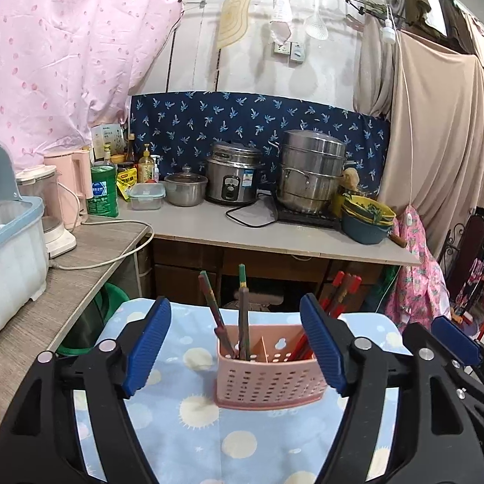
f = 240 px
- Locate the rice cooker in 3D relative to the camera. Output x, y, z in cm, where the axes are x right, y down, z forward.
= (0.2, -29.3, 94.1)
